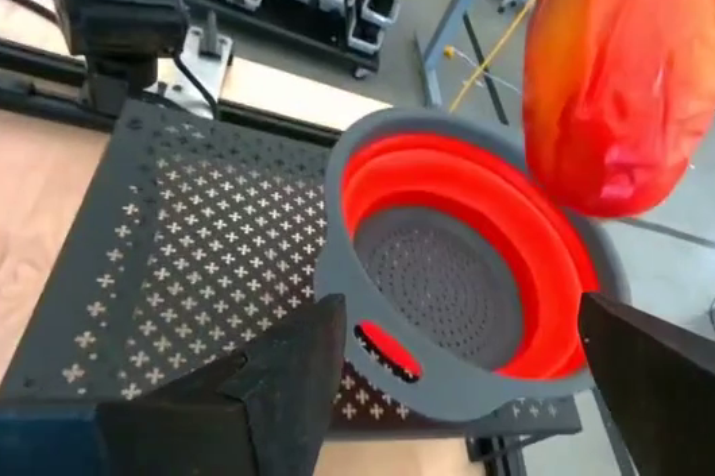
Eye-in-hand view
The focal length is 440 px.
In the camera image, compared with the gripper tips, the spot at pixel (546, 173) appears higher.
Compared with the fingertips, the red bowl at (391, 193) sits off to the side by 3.1 cm to the left.
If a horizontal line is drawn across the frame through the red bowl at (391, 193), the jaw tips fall below it.
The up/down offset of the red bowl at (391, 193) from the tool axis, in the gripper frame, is 2.6 cm down.
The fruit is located 8.7 cm from the end effector's fingertips.
